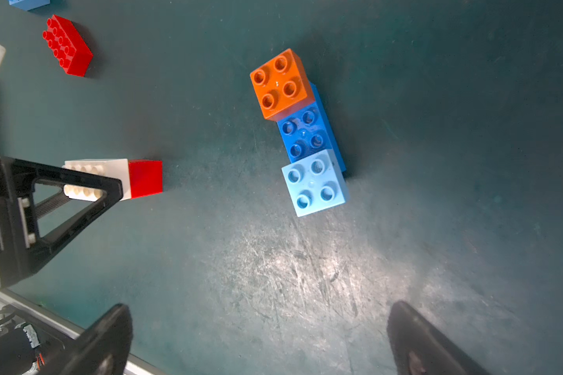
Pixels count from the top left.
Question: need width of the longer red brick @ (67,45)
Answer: 3.9 cm.

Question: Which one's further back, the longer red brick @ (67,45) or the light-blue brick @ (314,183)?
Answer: The longer red brick.

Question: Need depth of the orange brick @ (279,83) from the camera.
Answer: 17.1 cm.

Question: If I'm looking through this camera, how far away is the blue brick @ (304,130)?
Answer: 18.5 cm.

